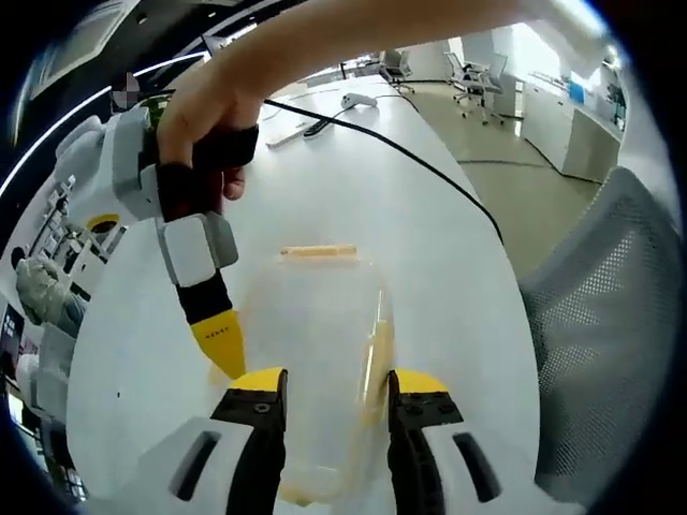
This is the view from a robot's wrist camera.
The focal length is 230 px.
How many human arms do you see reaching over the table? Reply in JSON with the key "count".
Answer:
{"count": 1}
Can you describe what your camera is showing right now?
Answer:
A gripper with yellow tips is over a white table holding a translucent, shallow rectangular item, with a person's arm reaching in from above and an office-like room behind.
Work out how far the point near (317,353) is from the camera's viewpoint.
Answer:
207mm.
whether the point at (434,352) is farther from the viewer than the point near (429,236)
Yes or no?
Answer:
No.
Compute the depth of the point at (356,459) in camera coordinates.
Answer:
139mm.
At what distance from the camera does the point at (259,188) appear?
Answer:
433mm.
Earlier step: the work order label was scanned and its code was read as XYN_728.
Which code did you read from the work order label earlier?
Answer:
It was XYN_728.
